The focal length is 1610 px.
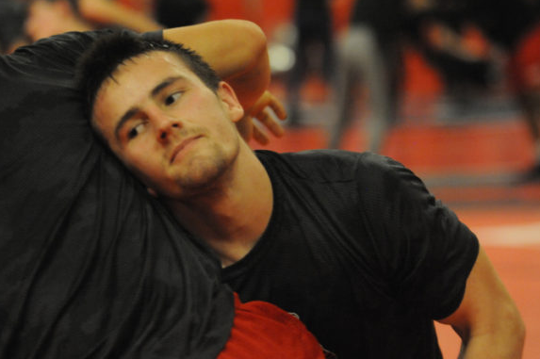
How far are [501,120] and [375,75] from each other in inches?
270

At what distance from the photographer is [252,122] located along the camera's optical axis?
12.2 feet

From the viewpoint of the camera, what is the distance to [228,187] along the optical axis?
2863 mm

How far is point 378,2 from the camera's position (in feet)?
34.7

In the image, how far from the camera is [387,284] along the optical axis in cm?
290

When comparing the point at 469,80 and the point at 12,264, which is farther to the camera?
the point at 469,80

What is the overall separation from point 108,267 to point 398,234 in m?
0.53

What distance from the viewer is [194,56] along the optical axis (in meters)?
3.14

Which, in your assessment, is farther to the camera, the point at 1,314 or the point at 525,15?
the point at 525,15

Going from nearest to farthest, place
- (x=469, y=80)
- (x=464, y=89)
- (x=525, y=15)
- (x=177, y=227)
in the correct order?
(x=177, y=227)
(x=525, y=15)
(x=469, y=80)
(x=464, y=89)

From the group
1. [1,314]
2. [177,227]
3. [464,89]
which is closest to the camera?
[1,314]

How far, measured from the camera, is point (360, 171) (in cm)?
286

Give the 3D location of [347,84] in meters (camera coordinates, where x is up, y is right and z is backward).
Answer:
(0.66, 0.53, -11.09)

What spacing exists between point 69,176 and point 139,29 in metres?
4.46

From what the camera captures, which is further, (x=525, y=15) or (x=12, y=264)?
(x=525, y=15)

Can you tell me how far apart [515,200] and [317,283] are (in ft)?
22.7

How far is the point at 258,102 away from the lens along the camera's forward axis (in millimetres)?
3753

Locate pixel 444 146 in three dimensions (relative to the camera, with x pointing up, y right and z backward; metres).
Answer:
(0.29, 1.54, -14.18)

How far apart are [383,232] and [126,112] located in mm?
488

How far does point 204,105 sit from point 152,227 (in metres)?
0.32

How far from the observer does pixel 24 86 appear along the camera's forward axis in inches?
107

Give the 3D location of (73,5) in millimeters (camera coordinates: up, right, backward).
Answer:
(815, -916, -7529)

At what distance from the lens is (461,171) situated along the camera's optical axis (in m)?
11.6
